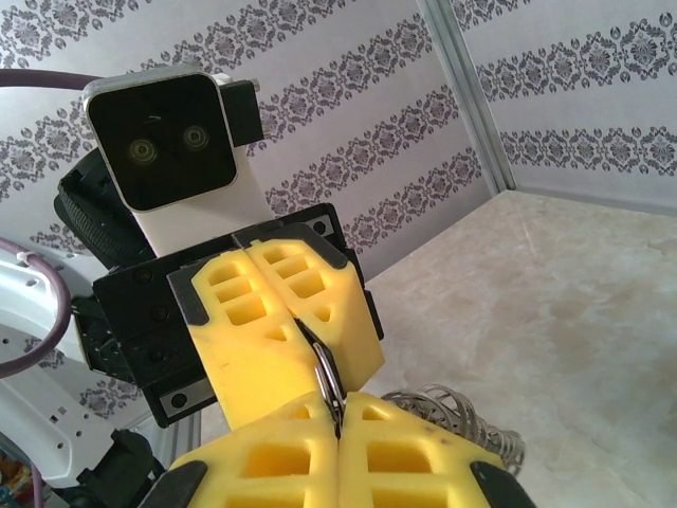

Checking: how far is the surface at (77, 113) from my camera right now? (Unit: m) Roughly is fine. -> 0.64 m
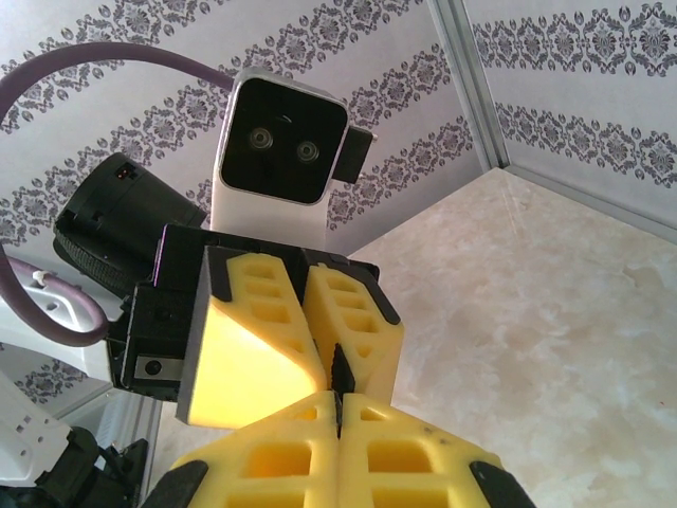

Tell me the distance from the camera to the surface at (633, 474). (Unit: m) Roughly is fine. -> 0.32 m
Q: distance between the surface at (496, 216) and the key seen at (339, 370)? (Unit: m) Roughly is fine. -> 0.60 m
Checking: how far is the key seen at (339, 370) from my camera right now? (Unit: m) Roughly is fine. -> 0.11 m
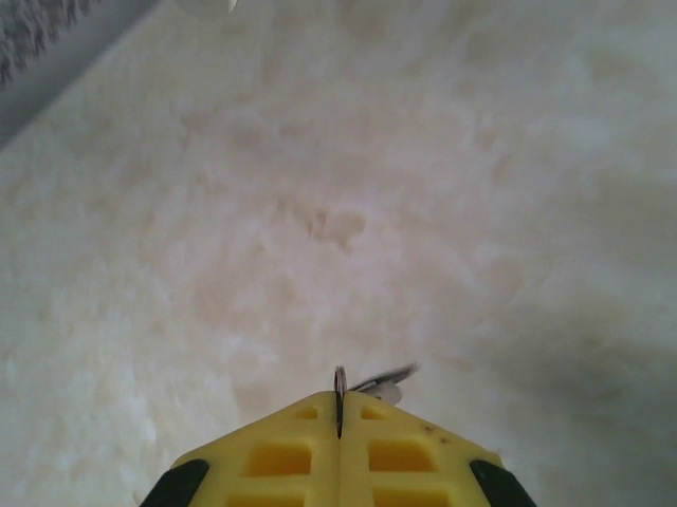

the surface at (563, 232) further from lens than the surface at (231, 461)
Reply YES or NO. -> YES
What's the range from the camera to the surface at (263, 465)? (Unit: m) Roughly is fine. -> 0.07 m
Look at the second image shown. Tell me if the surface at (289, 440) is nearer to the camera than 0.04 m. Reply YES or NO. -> NO
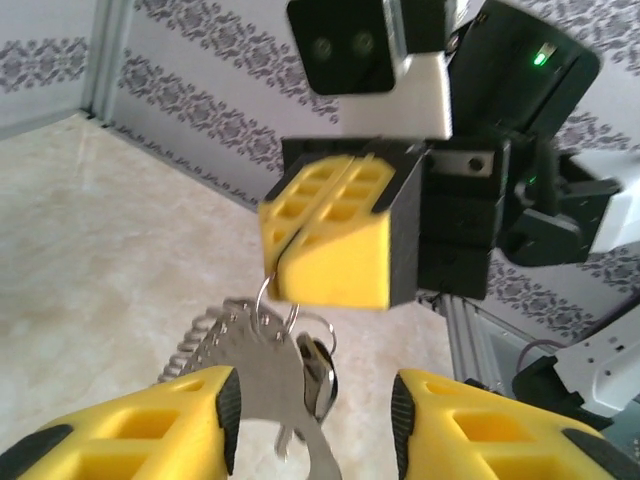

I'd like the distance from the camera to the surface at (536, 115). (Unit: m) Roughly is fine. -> 0.21 m
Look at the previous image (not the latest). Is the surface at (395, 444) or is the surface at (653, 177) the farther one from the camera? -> the surface at (653, 177)
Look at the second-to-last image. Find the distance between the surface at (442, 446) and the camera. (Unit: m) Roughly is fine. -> 0.07 m
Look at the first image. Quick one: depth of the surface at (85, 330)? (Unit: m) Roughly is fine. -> 0.27 m
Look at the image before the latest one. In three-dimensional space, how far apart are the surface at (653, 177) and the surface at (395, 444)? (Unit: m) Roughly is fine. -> 0.22 m
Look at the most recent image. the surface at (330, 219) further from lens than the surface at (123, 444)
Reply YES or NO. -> YES
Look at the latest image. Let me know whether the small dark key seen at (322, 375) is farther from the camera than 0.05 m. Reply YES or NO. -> YES
